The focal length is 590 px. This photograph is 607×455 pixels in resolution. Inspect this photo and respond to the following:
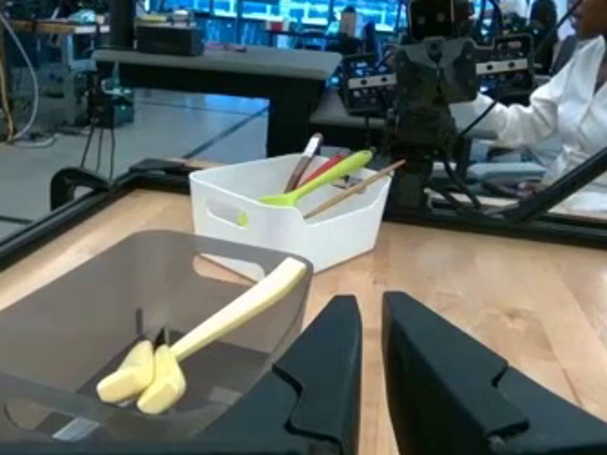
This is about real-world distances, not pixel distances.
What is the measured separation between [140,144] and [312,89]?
289.2 centimetres

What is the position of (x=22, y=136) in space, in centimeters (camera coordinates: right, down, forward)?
(-204.8, -66.3, 427.6)

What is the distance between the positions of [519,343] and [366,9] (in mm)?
3712

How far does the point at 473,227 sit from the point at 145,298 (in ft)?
1.442

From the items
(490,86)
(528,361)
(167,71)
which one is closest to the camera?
(528,361)

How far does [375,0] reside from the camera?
3.830m

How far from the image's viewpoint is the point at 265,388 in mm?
70

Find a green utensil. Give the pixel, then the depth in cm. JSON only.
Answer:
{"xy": [328, 176], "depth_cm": 65.8}

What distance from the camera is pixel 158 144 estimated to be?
377.3 cm

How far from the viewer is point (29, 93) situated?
418.1 cm

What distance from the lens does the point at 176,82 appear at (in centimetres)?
111.2

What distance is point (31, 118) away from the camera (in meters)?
4.177

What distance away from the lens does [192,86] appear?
3.635 feet

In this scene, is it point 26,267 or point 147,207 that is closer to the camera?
point 26,267

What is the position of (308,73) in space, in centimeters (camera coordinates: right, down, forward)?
(1.0, -28.3, 107.0)

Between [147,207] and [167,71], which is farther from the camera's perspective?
[167,71]

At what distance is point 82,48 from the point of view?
4601mm

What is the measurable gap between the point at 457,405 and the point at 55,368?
1.125 ft
